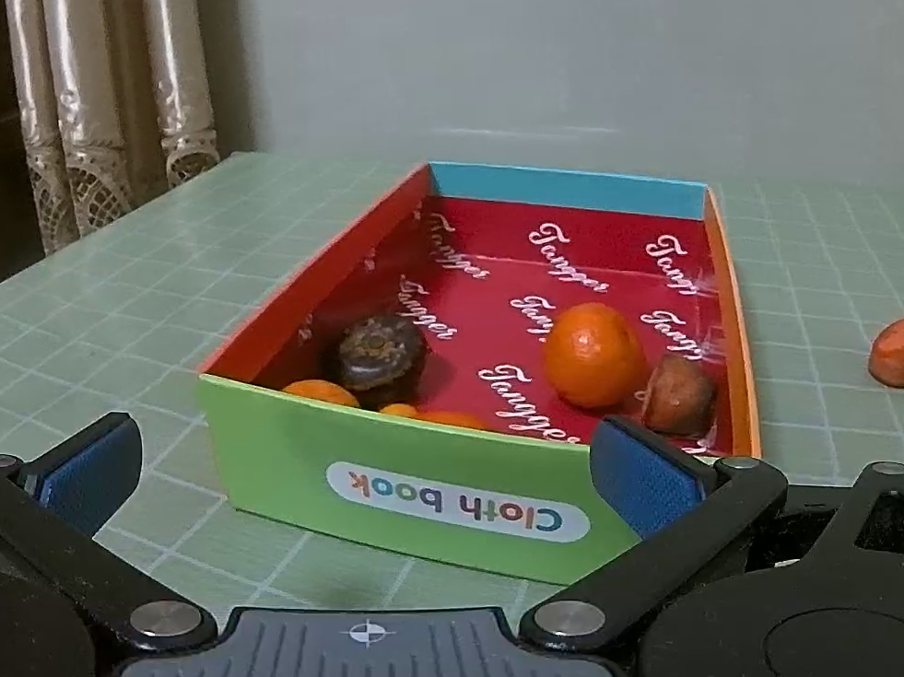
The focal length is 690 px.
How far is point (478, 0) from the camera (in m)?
0.611
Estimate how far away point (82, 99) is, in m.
0.654
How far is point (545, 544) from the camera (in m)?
0.184
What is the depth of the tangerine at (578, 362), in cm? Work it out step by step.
True size ≈ 4.0 cm
Endpoints: (547, 379), (635, 334)
Apparent size = √((635 - 547)² + (379 - 334)²) = 99 px
Depth = focal length × true size / apparent size = 690 × 4.0 / 99 = 27.9 cm
